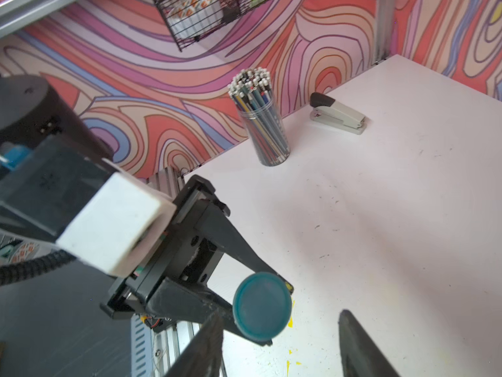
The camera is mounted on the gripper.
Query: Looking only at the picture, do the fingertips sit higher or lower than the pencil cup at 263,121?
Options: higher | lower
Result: lower
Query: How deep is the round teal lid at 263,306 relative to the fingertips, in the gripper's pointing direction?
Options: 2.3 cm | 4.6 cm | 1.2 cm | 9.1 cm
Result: 2.3 cm
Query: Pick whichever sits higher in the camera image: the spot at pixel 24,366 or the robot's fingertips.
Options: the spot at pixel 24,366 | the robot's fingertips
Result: the robot's fingertips
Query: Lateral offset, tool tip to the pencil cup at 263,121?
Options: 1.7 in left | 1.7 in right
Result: 1.7 in left
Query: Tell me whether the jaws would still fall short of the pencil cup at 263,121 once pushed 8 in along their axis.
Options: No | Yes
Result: Yes
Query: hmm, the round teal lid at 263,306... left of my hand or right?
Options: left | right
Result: left
